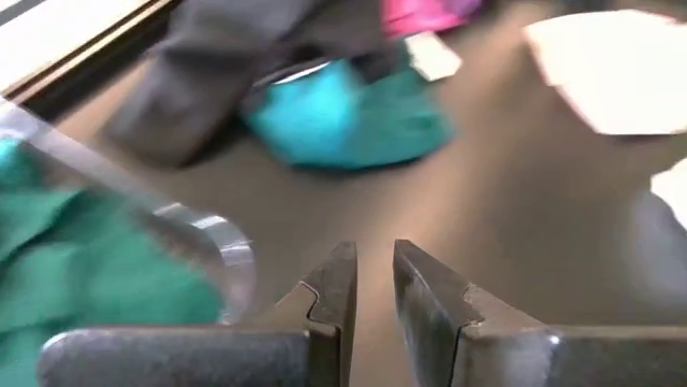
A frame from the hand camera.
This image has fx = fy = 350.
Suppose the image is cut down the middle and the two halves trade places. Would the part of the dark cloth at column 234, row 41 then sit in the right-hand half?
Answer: yes
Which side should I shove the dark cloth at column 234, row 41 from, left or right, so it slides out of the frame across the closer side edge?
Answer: right
